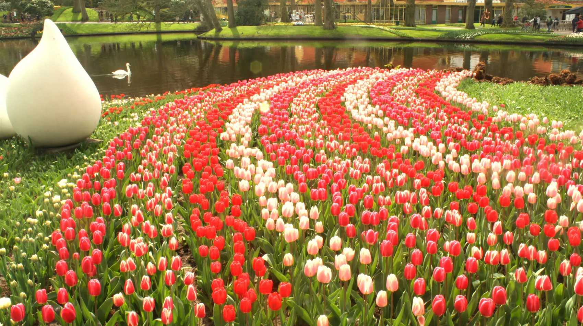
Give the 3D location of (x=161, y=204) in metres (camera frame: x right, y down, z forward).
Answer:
(-1.22, 0.39, 4.50)

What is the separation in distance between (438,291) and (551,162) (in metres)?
2.75

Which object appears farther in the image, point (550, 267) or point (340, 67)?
point (340, 67)

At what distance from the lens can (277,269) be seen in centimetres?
352

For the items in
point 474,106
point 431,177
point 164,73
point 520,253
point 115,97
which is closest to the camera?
point 520,253

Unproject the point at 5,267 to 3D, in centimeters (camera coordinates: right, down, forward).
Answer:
(-216, 79, 360)

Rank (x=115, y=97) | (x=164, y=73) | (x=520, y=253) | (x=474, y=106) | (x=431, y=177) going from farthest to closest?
(x=164, y=73) → (x=115, y=97) → (x=474, y=106) → (x=431, y=177) → (x=520, y=253)

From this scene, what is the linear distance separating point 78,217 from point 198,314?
68.1 inches

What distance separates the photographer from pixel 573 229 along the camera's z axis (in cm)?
299

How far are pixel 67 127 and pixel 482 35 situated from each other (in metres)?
34.2

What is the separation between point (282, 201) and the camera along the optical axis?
14.0 ft

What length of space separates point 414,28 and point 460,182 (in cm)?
4164

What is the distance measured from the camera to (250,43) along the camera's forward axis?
37000mm

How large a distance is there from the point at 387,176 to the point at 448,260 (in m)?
1.77

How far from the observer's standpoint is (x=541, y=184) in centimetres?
465

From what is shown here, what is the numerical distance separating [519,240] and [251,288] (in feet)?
6.72

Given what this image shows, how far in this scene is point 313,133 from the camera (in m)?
6.80

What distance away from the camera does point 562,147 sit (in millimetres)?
5668

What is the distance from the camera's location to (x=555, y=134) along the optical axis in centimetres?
593

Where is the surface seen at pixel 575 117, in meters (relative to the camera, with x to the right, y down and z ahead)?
(5.13, -0.83, 8.63)

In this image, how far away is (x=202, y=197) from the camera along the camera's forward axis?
393 centimetres

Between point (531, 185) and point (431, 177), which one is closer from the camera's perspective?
point (531, 185)

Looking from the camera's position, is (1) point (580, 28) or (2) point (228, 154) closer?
(2) point (228, 154)
